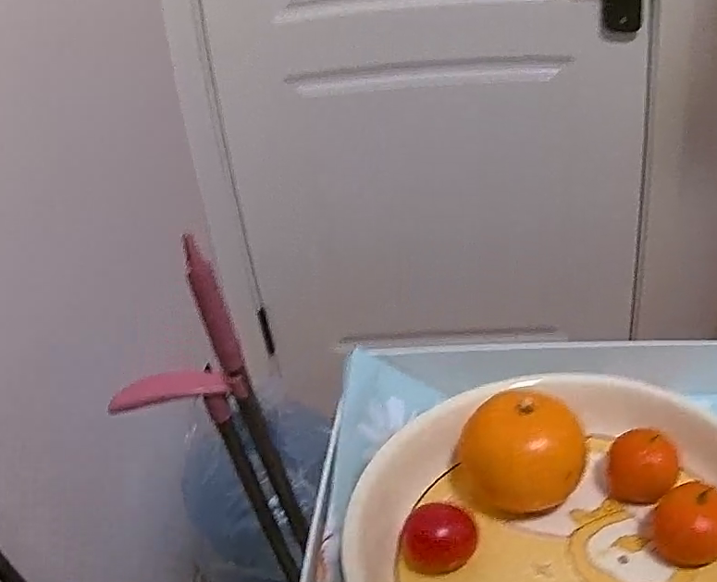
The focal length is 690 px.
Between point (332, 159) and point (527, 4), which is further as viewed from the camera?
point (332, 159)

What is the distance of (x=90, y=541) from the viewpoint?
0.846 m

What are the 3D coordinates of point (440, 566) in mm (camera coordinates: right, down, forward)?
(34, 119, 281)

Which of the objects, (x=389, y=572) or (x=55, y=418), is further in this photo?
(x=55, y=418)

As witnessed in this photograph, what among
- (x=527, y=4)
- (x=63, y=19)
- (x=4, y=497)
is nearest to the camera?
(x=4, y=497)

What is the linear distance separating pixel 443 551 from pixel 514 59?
3.289ft

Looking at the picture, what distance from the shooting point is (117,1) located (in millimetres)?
984

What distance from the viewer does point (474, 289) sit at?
135.5cm

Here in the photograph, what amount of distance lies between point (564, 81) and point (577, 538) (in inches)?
38.73

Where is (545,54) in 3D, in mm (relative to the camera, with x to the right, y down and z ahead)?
(294, -413, 1099)

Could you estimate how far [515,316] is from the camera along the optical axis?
4.511ft

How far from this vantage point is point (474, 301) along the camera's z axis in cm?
136.8

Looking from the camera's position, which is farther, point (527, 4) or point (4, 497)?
point (527, 4)

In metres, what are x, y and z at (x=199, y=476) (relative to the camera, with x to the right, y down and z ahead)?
(-0.239, 0.260, 0.970)

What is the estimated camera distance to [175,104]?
3.952 ft

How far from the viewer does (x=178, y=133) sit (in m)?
1.213

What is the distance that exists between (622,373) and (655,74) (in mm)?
896

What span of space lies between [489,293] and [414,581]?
109.9 cm

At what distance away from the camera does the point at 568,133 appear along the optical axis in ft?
3.815

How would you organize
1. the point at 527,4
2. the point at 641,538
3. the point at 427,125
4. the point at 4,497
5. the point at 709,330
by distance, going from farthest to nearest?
the point at 709,330
the point at 427,125
the point at 527,4
the point at 4,497
the point at 641,538

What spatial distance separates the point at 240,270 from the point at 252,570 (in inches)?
25.45

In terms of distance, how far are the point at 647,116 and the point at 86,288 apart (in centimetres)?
94.3

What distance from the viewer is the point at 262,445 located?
57.5 cm
